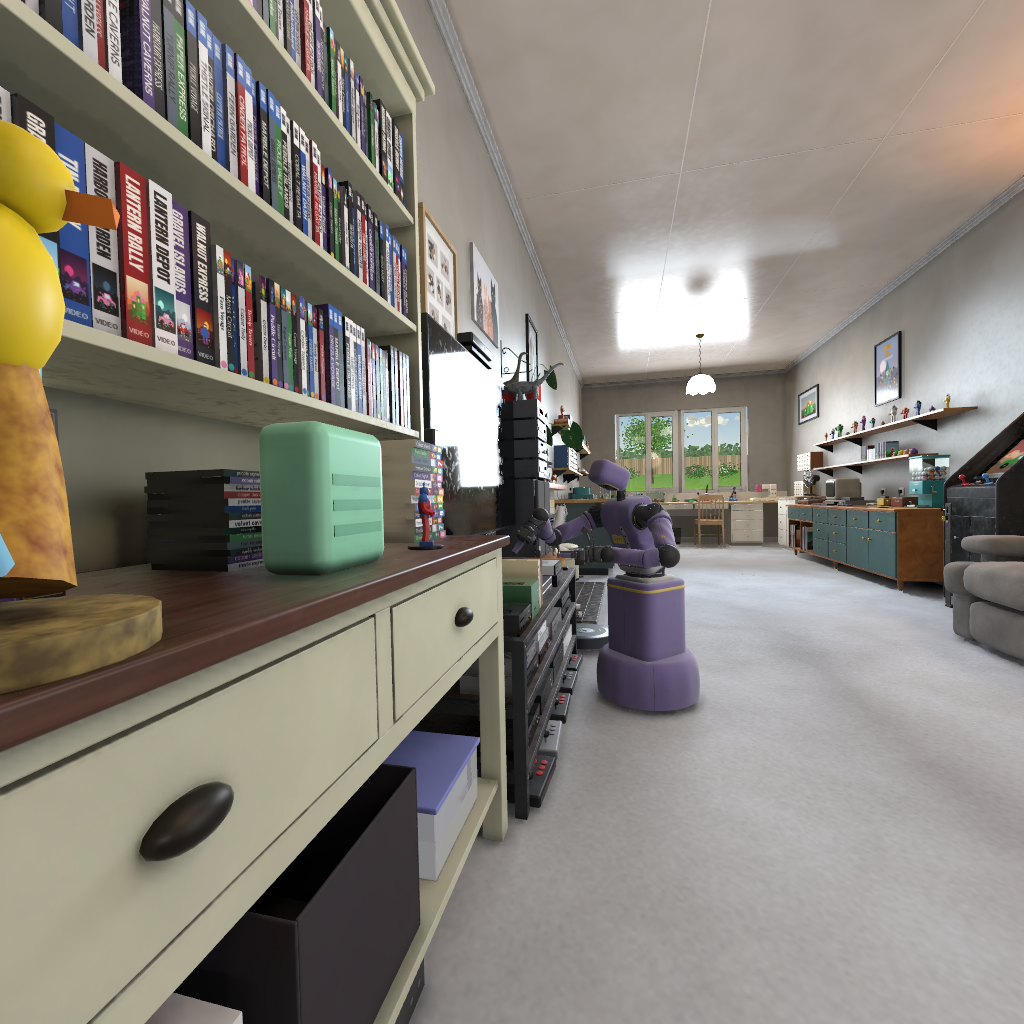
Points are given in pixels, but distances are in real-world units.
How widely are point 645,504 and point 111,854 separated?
185.5cm

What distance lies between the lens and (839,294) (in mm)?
5312

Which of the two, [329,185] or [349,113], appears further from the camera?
[349,113]

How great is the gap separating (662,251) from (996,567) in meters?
3.436

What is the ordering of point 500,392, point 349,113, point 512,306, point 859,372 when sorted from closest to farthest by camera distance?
point 349,113 → point 500,392 → point 512,306 → point 859,372

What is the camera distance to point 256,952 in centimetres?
51.0

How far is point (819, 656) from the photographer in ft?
8.274

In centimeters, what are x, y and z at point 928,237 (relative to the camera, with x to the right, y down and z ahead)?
(366.7, -241.7, 415.6)

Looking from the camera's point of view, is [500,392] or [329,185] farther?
[500,392]

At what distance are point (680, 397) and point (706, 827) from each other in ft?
28.340

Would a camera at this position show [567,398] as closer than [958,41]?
No

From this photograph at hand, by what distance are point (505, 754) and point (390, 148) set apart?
5.110 ft

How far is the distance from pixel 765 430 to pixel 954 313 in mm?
4491

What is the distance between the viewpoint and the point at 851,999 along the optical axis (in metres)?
0.813

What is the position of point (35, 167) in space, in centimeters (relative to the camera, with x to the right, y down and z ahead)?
(-28.4, -20.6, 28.2)

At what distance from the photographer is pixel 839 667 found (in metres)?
2.357

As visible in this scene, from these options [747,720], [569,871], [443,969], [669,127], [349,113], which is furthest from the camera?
[669,127]

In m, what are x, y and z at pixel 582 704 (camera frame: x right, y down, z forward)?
(0.298, 0.815, 1.998)

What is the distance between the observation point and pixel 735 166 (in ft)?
10.513

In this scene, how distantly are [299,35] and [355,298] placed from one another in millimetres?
427

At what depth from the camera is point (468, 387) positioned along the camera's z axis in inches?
70.52

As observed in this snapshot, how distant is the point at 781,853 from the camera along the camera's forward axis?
3.762 feet

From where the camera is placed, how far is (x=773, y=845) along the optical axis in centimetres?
117.3
